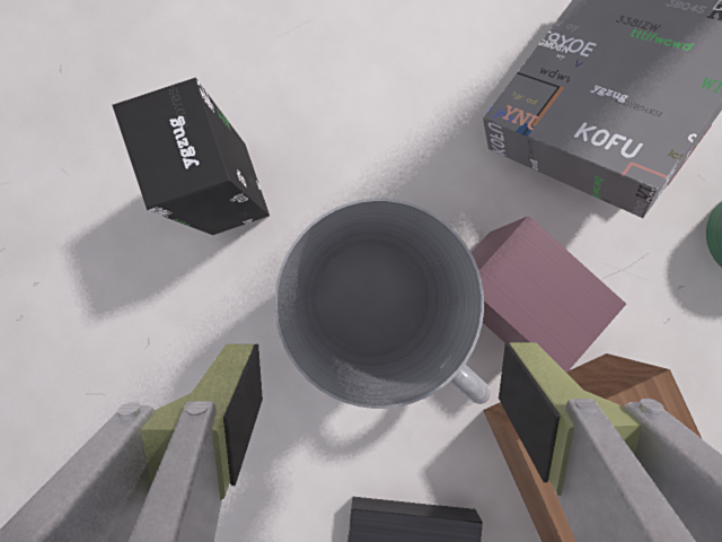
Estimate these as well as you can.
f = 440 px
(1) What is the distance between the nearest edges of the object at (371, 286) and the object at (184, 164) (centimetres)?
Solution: 3.9 centimetres
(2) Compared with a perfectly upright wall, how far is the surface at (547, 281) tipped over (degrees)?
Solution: 90 deg
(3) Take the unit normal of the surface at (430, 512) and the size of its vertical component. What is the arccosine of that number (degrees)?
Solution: 88 deg
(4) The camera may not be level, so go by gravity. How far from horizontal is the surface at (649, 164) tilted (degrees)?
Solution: 28 deg
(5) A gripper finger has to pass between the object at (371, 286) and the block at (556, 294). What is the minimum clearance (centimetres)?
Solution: 0.6 centimetres
